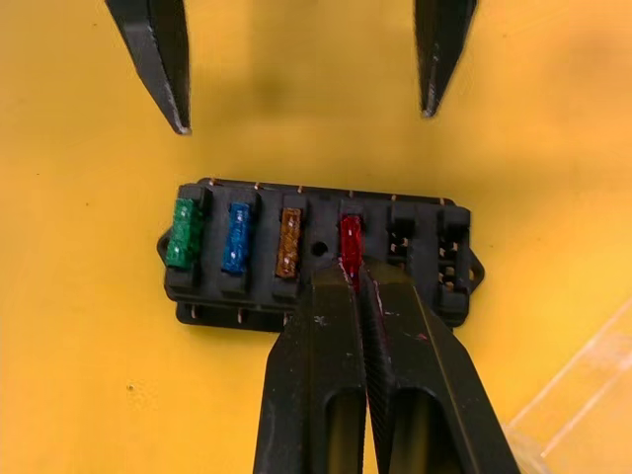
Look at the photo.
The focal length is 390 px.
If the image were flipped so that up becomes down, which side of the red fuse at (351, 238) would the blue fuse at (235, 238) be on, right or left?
Left
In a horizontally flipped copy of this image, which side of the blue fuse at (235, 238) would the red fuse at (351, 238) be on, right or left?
Left
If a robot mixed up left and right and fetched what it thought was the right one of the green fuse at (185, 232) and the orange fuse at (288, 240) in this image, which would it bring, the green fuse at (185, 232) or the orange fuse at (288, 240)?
The green fuse
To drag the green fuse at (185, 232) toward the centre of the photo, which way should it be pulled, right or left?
Right
